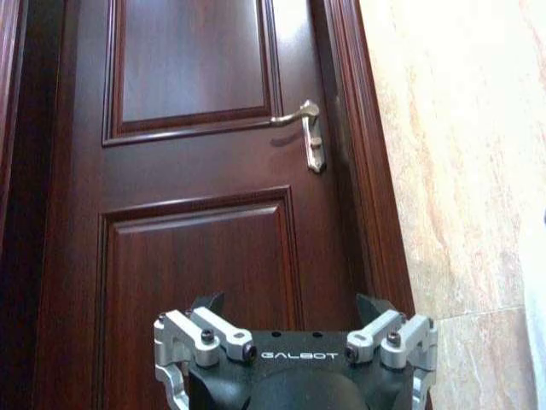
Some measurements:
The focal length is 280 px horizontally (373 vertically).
the spot at pixel (37, 285) distance from lens: 23.1in.
nearest pick (the spot at pixel (270, 176), the spot at pixel (397, 236)): The spot at pixel (397, 236).
Euclidean distance the spot at pixel (199, 45) to the spot at pixel (335, 267): 22.3in.
the spot at pixel (239, 144) depth: 27.4in.
